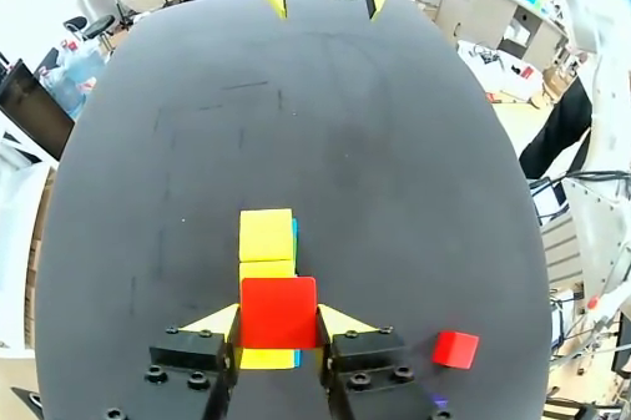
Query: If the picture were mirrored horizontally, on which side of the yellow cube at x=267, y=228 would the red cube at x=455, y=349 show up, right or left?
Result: Left.
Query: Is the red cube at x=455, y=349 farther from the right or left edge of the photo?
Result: Left.
